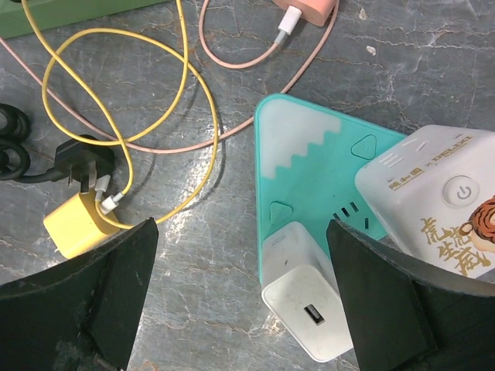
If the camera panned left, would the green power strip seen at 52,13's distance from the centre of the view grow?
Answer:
no
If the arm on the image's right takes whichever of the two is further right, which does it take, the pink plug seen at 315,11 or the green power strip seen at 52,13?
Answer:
the pink plug
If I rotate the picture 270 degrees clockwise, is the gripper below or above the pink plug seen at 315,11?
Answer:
below
